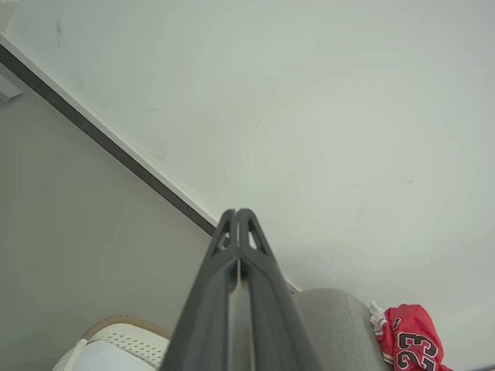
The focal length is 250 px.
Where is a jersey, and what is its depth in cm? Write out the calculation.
Pixel: (405, 331)
Edge pixels: (380, 346), (434, 328)
Size in pixels = √((434 - 380)² + (346 - 328)²) = 57 px
Physical size ≈ 12.0 cm
Distance from the camera = focal length × physical size / size in pixels = 250 × 12.0 / 57 = 52.6 cm
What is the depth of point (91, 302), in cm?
47.9
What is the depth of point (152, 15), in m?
0.511
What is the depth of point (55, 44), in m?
0.556
